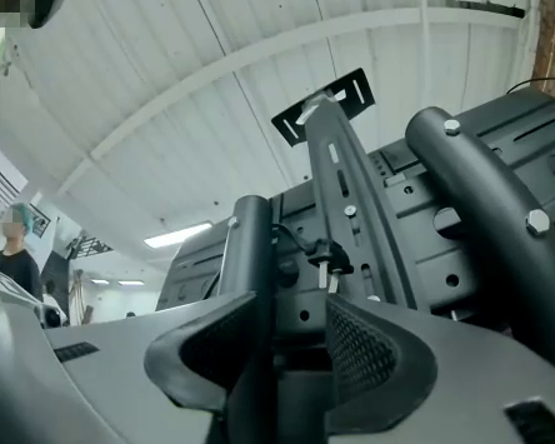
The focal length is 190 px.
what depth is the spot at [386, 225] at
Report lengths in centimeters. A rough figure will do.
15 cm.
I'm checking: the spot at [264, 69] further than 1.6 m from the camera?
No.
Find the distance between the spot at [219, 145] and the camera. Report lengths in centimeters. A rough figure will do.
166 cm.
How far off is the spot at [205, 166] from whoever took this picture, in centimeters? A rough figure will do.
186 cm.
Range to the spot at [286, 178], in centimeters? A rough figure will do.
199 cm.
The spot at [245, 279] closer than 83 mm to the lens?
No.
